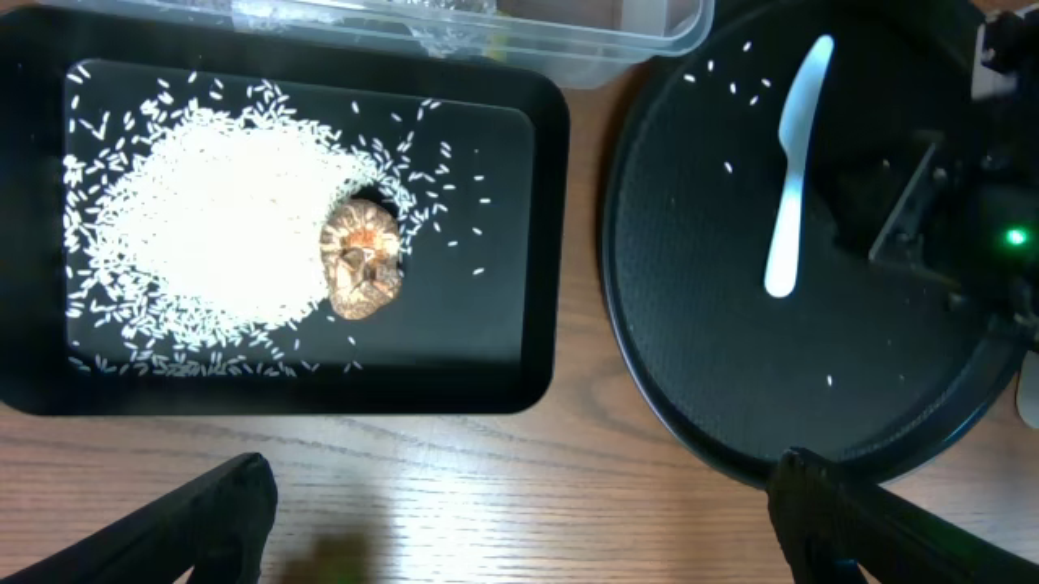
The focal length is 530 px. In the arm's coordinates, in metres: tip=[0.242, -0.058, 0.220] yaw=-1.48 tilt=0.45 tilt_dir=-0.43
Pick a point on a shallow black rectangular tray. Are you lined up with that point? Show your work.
Shallow black rectangular tray: at (460, 347)
Spot straight below the gripper: (434, 321)
Error right in the image ≈ 0.016 m
Error up in the image ≈ -0.016 m
Image right, in the arm's axes = (cos(yaw), sin(yaw)) = (cos(-1.48), sin(-1.48)) = (0.091, -0.996)
Image up, in the arm's axes = (-sin(yaw), cos(yaw)) = (0.996, 0.091)
Move = error right · image right + error up · image up = 0.016 · (0.091, -0.996) + (-0.016) · (0.996, 0.091) = (-0.014, -0.017) m
Goal = tip + move = (0.242, -0.058) + (-0.014, -0.017) = (0.228, -0.075) m
Length of the move = √((-0.014)² + (-0.017)²) = 0.022 m
Lined up (within 0.02 m)? 0.022 ≥ 0.02, so no
